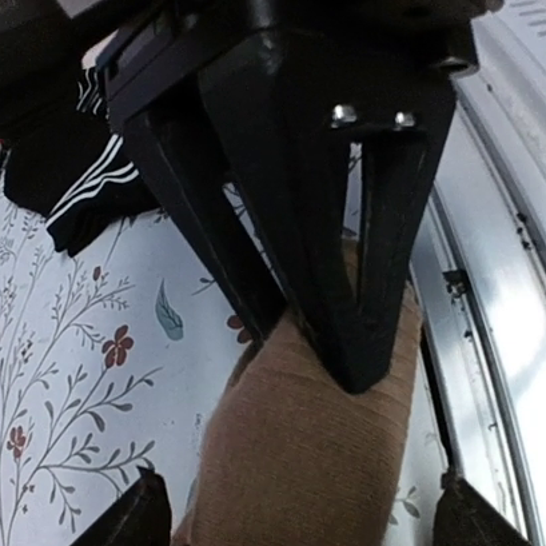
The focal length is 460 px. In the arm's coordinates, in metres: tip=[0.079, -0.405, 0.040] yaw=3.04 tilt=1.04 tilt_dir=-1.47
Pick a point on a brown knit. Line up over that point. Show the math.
Brown knit: at (286, 518)
Going straight down, the gripper lands at: (300, 501)
Gap right in the picture ≈ 0.001 m
Gap up in the picture ≈ -0.004 m
Picture right, in the arm's axes = (cos(yaw), sin(yaw)) = (cos(3.04), sin(3.04)) = (-0.995, 0.101)
Picture up, in the arm's axes = (-sin(yaw), cos(yaw)) = (-0.101, -0.995)
Move = gap right × picture right + gap up × picture up = 0.001 × (-0.995, 0.101) + (-0.004) × (-0.101, -0.995) = (-0.001, 0.004) m
Goal = tip + move = (0.079, -0.405) + (-0.001, 0.004) = (0.078, -0.401) m
Length of the move = √((-0.001)² + 0.004²) = 0.004 m
Lined up before moving (within 0.02 m)? 0.004 < 0.02, so yes
